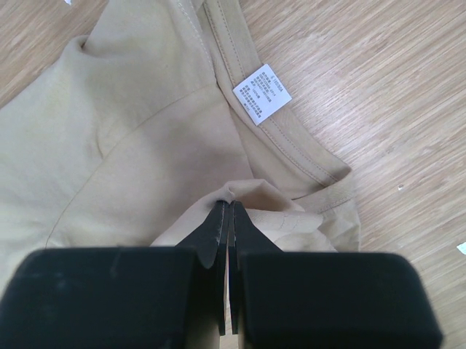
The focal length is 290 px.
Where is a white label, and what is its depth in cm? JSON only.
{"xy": [261, 94], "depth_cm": 19.9}
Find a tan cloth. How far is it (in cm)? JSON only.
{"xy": [132, 134], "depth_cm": 21.4}
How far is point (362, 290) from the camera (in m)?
0.032
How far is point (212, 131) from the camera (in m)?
0.213
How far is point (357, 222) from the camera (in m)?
0.227
